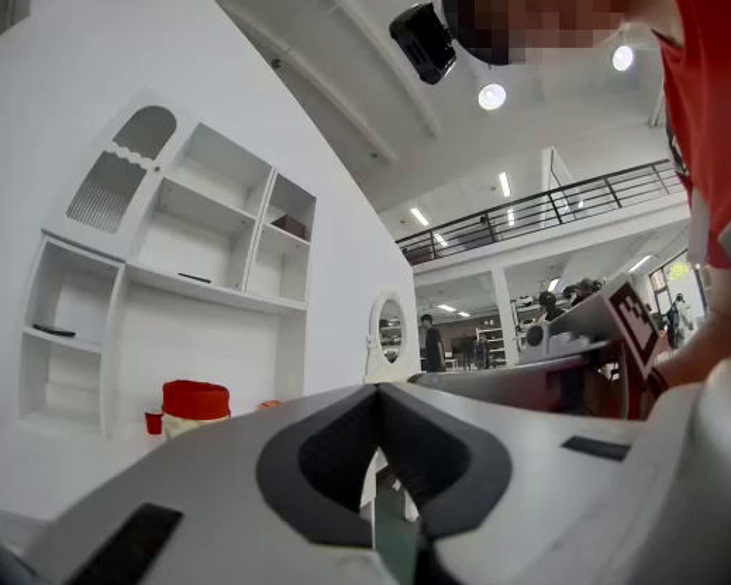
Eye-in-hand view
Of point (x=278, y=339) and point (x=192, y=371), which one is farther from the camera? Point (x=278, y=339)
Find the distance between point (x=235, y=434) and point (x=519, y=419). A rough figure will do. Around 4 inches
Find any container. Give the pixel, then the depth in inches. (x=193, y=409), 16 inches
